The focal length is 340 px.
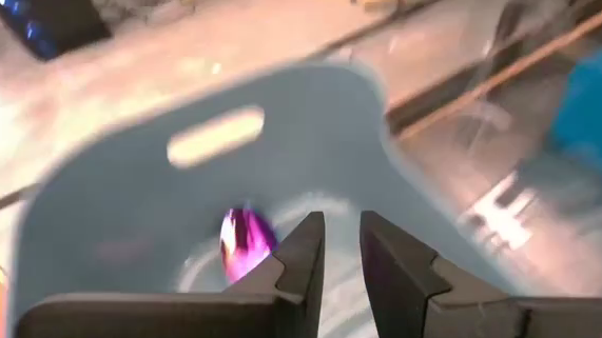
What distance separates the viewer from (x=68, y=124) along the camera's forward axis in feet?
5.658

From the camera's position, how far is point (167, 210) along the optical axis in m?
0.218

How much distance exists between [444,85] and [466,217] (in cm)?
13.6

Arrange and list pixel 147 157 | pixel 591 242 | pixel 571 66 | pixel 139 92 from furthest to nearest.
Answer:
pixel 139 92
pixel 571 66
pixel 591 242
pixel 147 157

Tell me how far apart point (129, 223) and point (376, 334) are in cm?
16.5

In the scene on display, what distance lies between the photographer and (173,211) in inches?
8.77

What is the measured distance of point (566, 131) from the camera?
0.914ft

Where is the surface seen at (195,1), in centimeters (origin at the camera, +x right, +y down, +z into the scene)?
(-77.9, -124.0, 251.4)

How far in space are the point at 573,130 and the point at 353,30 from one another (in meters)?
1.989

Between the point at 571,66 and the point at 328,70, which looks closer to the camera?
the point at 328,70

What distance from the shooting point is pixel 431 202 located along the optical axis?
0.606 feet

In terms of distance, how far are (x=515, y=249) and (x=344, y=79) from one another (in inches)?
6.77

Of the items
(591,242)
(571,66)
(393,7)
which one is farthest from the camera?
(393,7)

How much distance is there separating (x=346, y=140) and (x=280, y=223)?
86mm

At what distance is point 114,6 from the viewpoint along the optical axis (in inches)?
98.78

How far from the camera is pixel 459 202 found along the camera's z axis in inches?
10.49

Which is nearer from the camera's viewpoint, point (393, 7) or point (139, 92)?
point (139, 92)

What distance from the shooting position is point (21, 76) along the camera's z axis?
206.1 cm

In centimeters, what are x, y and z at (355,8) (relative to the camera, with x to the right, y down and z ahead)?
(36.5, -106.6, 224.2)

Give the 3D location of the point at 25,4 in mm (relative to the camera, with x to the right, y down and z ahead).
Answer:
(-1570, -939, 1956)

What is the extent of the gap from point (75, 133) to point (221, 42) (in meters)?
0.961

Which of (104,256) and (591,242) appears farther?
(591,242)

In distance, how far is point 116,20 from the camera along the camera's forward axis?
7.953ft
